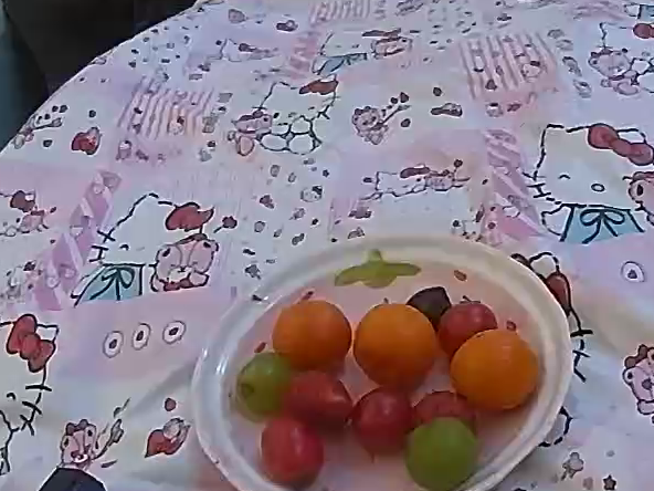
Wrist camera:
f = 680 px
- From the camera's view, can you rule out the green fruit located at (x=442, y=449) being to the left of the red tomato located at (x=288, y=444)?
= yes
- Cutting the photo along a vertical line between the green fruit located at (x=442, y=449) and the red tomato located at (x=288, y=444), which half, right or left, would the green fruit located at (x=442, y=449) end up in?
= right
